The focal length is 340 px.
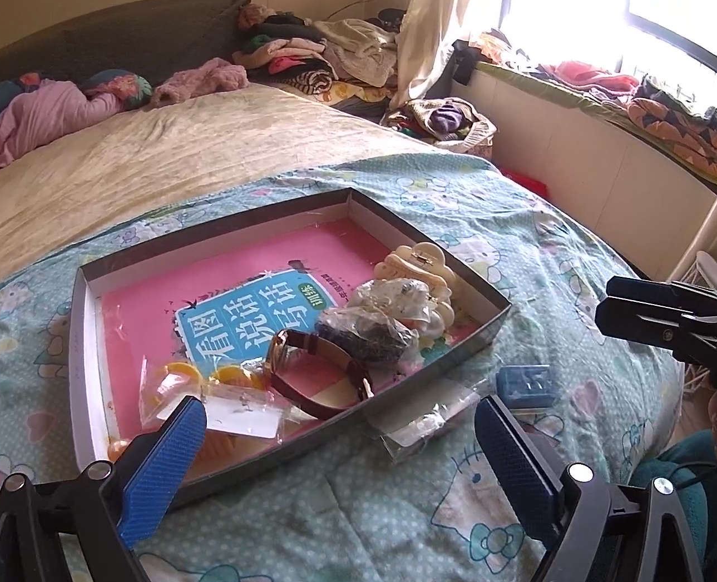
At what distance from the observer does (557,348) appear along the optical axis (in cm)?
25.9

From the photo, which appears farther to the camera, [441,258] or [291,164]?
[291,164]

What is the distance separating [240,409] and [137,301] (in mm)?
170

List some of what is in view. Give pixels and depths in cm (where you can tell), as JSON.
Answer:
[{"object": "shallow grey box", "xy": [472, 337], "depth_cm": 21.9}, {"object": "brown-strap watch", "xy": [322, 376], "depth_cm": 22.5}, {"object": "clear packet", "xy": [423, 427]}, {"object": "small blue box", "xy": [525, 384], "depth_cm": 21.7}]

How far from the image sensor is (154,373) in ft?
0.619

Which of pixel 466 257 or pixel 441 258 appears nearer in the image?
pixel 441 258

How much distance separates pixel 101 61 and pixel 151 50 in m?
0.279

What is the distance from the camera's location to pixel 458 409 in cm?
20.1

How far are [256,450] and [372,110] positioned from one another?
1.775 m

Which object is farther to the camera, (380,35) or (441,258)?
(380,35)

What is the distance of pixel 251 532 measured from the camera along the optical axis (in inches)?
5.62

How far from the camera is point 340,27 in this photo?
1507 millimetres

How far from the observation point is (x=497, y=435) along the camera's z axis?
89 millimetres

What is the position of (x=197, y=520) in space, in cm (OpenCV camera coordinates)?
(-8.4, 12.2, 13.7)

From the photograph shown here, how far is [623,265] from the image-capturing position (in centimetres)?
40.8

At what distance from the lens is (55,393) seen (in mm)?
174

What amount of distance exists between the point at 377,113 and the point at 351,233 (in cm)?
153.8

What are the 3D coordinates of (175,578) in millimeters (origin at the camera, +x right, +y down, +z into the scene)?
(-93, 149, 111)
